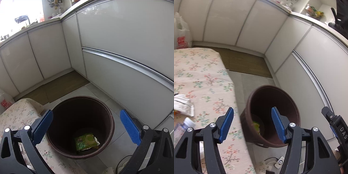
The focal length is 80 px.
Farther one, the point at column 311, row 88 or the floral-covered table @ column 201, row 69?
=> point at column 311, row 88
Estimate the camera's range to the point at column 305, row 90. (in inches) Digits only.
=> 20.7
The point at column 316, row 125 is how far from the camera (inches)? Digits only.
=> 15.7
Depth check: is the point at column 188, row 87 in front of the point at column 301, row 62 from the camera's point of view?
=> Yes.
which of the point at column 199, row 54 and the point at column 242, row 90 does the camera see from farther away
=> point at column 242, row 90
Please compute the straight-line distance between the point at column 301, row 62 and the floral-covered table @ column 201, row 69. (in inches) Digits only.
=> 25.6
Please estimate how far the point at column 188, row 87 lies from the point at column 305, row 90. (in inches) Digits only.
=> 25.7
